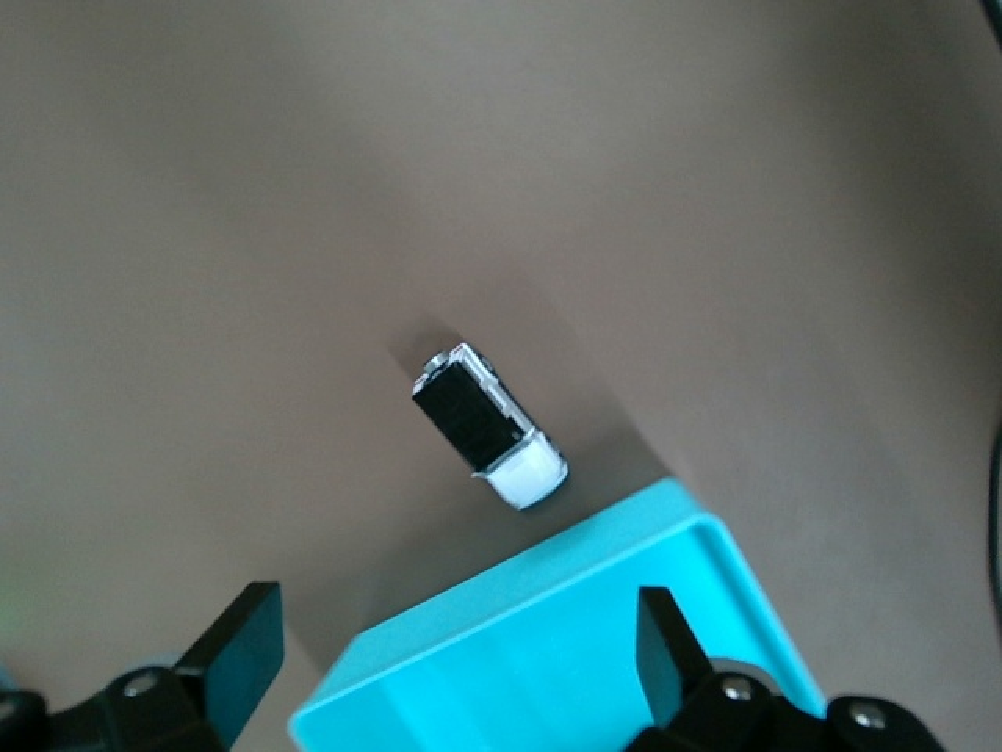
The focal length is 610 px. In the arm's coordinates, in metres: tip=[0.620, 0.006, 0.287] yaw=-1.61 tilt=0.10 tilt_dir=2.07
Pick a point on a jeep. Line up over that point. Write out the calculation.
Jeep: pixel (487, 425)
Spot straight below the gripper: (514, 418)
Error right in the picture ≈ -0.016 m
Error up in the picture ≈ -0.004 m
Picture right, in the arm's axes = (cos(yaw), sin(yaw)) = (cos(-1.61), sin(-1.61)) = (-0.039, -0.999)
Picture up, in the arm's axes = (-sin(yaw), cos(yaw)) = (0.999, -0.039)
Move = error right × picture right + error up × picture up = -0.016 × (-0.039, -0.999) + (-0.004) × (0.999, -0.039) = (-0.003, 0.016) m
Target = tip + move = (0.620, 0.006) + (-0.003, 0.016) = (0.617, 0.022) m
Distance to move = √((-0.003)² + 0.016²) = 0.016 m
Lined up before moving (within 0.02 m)? 0.016 < 0.02, so yes
